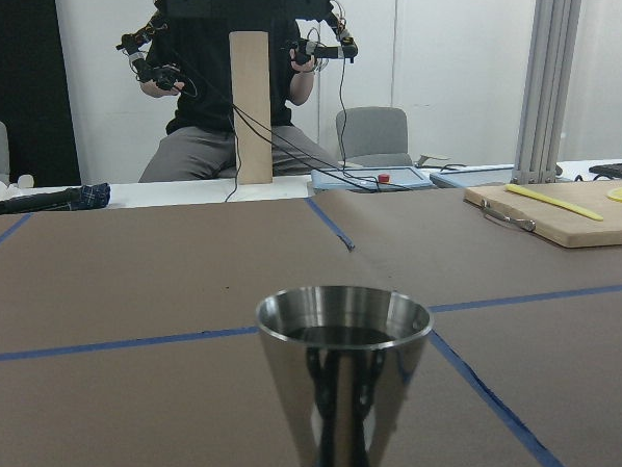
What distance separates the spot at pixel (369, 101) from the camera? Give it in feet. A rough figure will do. 9 ft
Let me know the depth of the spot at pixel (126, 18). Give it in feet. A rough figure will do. 7 ft
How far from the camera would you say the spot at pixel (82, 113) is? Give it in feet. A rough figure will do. 8 ft
